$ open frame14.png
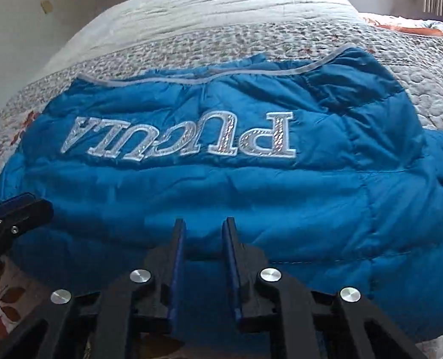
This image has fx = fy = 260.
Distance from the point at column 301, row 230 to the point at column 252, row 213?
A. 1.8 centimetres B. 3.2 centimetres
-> B
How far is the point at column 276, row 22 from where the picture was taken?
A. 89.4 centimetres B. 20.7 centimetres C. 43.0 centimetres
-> C
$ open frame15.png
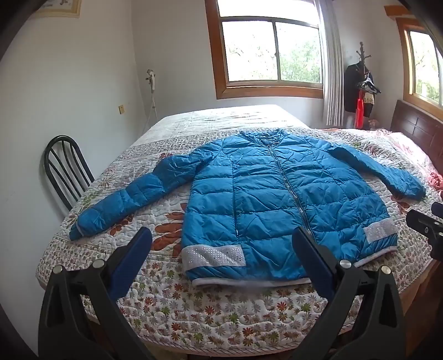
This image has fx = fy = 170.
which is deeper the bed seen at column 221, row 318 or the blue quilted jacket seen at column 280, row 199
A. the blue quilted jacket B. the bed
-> A
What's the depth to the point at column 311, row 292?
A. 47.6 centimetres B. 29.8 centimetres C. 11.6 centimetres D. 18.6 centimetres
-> D
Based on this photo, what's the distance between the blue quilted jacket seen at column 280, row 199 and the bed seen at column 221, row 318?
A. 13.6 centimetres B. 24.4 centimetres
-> B
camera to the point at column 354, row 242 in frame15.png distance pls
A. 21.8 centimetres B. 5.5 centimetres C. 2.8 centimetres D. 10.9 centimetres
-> A
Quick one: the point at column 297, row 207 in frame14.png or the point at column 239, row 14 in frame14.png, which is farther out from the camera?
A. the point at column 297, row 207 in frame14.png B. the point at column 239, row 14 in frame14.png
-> B
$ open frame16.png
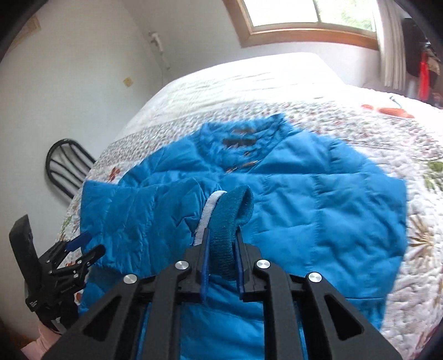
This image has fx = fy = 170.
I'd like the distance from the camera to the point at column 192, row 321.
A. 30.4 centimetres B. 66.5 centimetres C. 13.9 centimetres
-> C
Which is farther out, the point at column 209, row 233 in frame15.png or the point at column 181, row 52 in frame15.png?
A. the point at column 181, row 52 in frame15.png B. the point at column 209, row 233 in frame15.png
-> A
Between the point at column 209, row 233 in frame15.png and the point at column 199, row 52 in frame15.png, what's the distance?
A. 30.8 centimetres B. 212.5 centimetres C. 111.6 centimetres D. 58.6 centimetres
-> B
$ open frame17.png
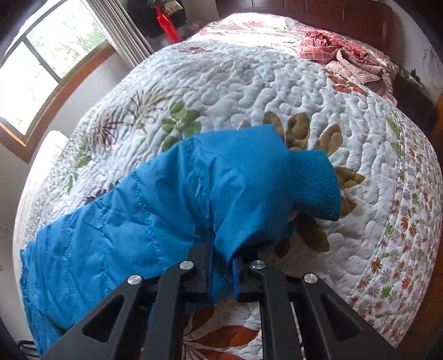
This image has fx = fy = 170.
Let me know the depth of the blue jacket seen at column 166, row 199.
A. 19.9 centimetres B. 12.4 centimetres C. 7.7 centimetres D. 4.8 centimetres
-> B
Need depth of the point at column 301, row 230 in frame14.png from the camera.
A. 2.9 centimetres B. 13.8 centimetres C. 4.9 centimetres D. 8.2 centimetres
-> B
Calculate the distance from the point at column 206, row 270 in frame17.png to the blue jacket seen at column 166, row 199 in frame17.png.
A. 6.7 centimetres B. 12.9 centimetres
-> A
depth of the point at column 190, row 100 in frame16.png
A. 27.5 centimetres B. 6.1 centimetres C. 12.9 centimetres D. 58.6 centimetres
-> D
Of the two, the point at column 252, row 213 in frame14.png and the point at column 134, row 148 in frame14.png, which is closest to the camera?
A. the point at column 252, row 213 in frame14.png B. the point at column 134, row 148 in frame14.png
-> A
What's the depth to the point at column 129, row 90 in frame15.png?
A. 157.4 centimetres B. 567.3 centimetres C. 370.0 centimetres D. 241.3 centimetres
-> A
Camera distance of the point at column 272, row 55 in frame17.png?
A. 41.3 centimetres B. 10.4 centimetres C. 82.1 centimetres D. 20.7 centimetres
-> D
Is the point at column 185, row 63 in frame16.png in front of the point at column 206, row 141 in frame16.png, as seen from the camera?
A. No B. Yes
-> A
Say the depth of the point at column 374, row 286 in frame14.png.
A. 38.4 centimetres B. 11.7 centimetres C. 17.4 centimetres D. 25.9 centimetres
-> B
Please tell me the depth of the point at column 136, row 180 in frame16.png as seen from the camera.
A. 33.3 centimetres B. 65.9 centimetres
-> A
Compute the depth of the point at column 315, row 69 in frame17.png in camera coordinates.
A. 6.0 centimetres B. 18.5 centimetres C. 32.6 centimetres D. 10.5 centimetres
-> B
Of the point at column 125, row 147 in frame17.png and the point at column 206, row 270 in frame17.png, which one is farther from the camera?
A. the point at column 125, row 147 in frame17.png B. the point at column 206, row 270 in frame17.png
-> A
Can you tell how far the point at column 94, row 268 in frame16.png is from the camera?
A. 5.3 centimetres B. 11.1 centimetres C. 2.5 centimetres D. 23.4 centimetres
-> D
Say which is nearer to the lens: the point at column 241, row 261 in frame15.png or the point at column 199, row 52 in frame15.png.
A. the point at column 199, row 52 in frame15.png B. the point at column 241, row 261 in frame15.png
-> B
